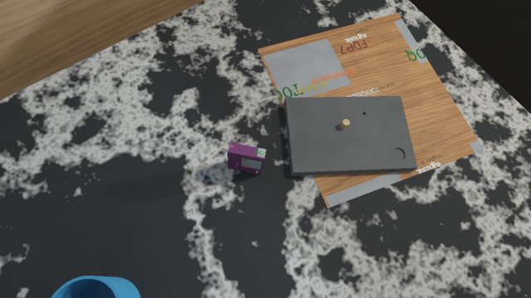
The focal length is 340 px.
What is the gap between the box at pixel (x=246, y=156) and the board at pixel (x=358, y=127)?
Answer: 4 cm.
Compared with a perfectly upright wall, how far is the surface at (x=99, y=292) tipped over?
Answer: 90°.
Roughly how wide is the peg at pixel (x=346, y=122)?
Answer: 1 cm.
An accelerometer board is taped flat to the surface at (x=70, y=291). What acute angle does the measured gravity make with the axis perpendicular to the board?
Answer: 90°.
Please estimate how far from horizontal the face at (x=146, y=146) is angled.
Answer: 0°.
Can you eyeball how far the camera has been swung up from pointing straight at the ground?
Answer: 22°.
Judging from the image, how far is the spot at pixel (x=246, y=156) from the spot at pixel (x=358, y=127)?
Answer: 19 cm.
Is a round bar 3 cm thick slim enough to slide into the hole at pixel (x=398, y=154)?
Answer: No.
